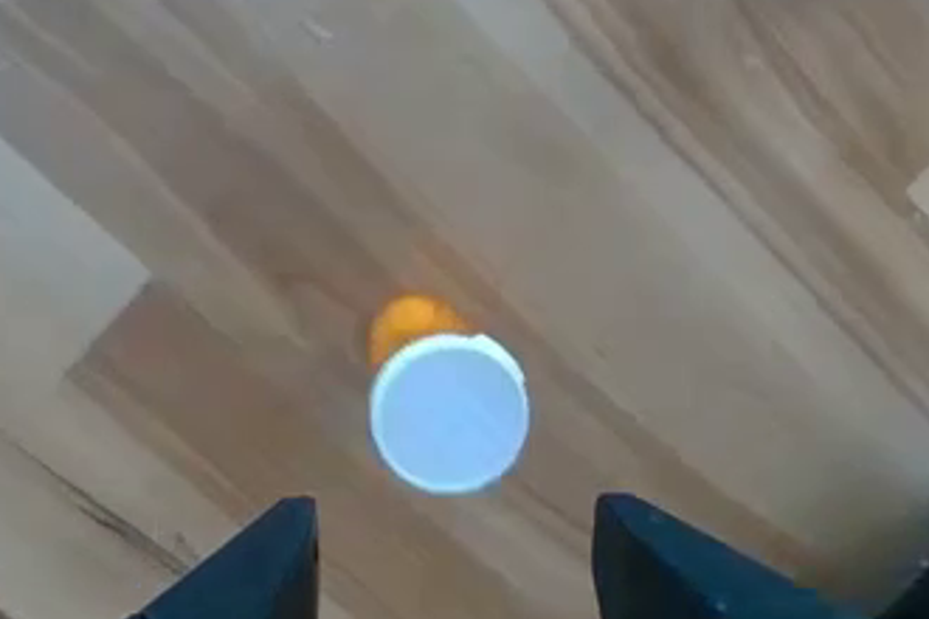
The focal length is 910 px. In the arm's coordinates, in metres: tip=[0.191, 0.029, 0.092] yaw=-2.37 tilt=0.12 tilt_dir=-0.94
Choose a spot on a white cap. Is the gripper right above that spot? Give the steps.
White cap: pixel (451, 398)
Where the gripper would land: (443, 431)
Error right in the picture ≈ 0.001 m
Error up in the picture ≈ 0.006 m
Picture right, in the arm's axes = (cos(yaw), sin(yaw)) = (cos(-2.37), sin(-2.37)) = (-0.717, -0.697)
Picture up, in the arm's axes = (-sin(yaw), cos(yaw)) = (0.697, -0.717)
Move = error right × picture right + error up × picture up = 0.001 × (-0.717, -0.697) + 0.006 × (0.697, -0.717) = (0.003, -0.005) m
New position = tip + move = (0.191, 0.029) + (0.003, -0.005) = (0.194, 0.024) m
Distance to move = √(0.003² + (-0.005)²) = 0.006 m
Lined up (within 0.02 m)? 0.006 < 0.02, so yes
